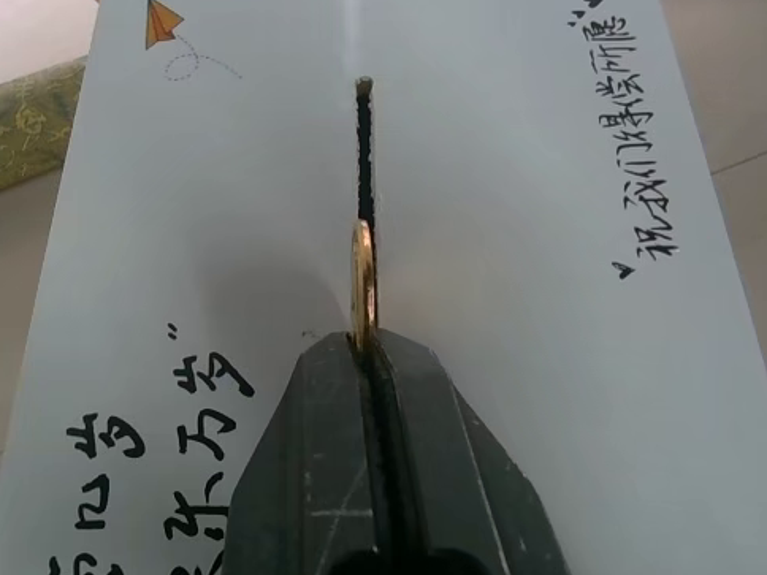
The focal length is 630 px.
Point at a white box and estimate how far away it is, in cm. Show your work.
Position in the image: (493, 409)
Opposite edges: (35, 316), (748, 316)
Apparent size = 748 - 35 = 713 px
Actual size ≈ 12.0 cm
Depth = focal length * actual size / apparent size = 630 * 12.0 / 713 = 10.6 cm
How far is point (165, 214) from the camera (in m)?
0.117
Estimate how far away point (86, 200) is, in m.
0.119
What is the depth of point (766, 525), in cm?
8.9
